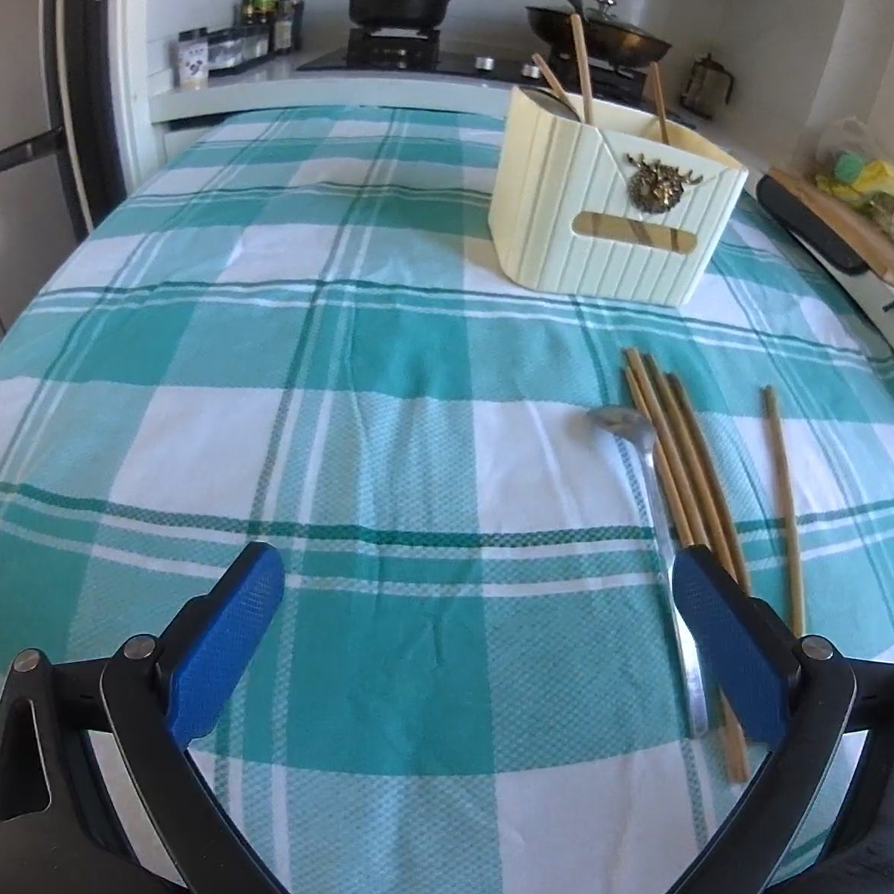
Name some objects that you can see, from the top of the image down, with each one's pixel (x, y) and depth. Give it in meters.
- black pot: [611, 41]; 0.662 m
- black gas stove: [409, 51]; 0.714 m
- metal kettle: [710, 87]; 0.912 m
- white knife block: [563, 219]; 0.277 m
- metal spoon: [629, 425]; 0.238 m
- wooden chopstick: [694, 471]; 0.229 m
- wooden chopstick: [784, 484]; 0.235 m
- wooden chopstick: [686, 515]; 0.211 m
- wooden chopstick: [737, 565]; 0.195 m

